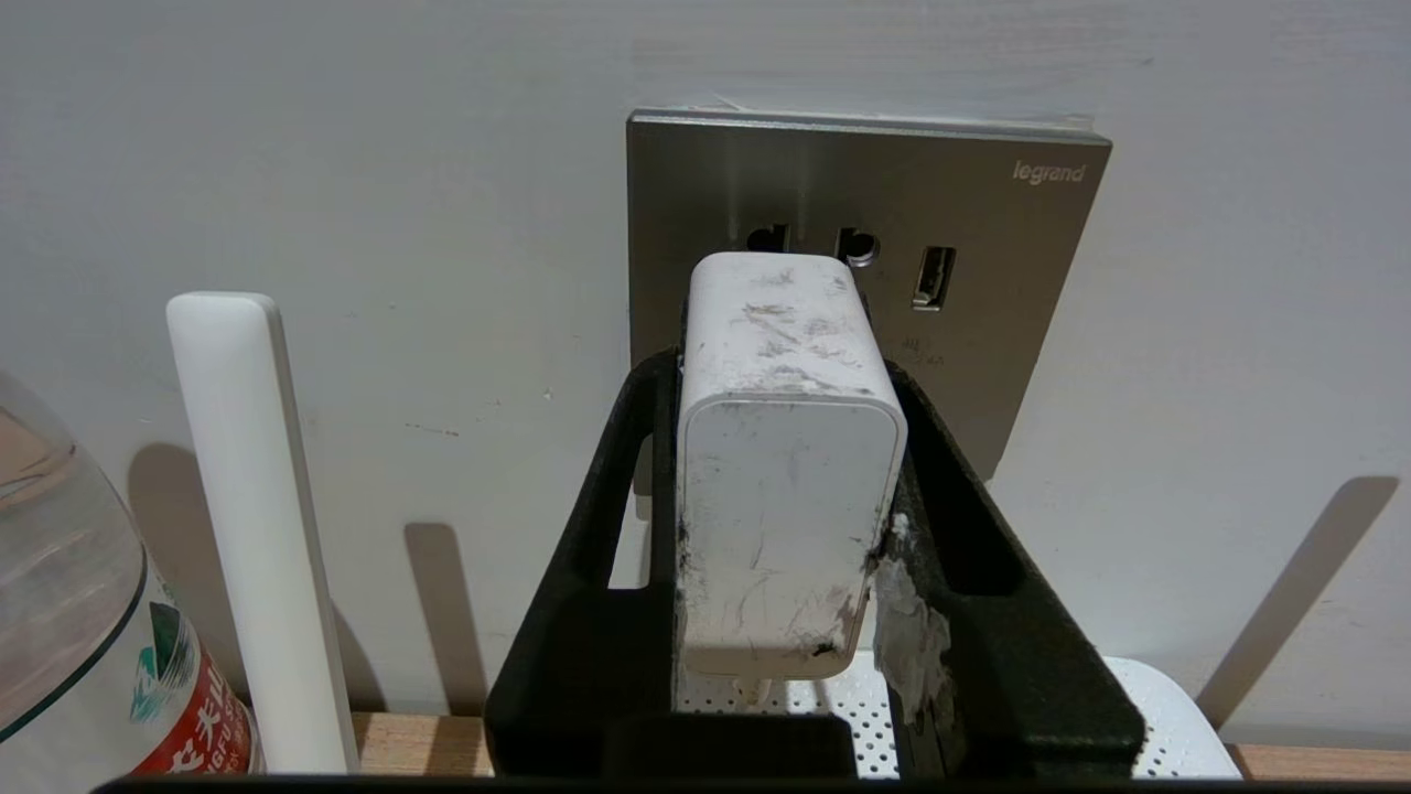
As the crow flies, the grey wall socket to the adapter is sixty-nine millimetres.
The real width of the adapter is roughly thirty-one millimetres.
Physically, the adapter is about seventy-three millimetres in length.
